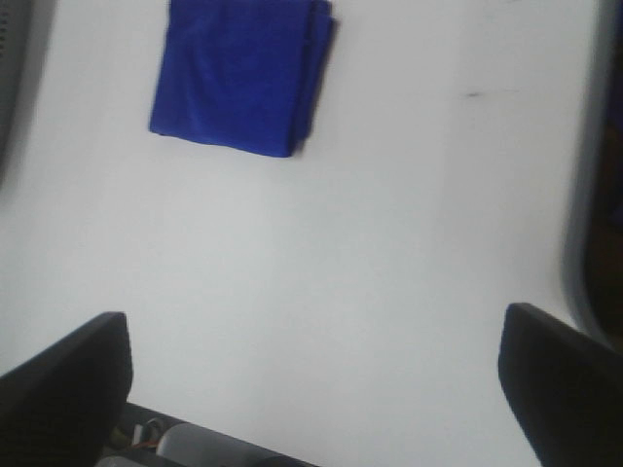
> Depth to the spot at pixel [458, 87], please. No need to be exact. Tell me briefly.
The depth is 16 inches.
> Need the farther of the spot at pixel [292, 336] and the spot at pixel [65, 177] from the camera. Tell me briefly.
The spot at pixel [65, 177] is farther.
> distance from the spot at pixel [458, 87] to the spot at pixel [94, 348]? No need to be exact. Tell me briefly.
That's roughly 15 inches.
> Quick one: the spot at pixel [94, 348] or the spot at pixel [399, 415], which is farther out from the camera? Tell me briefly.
Farther: the spot at pixel [399, 415]
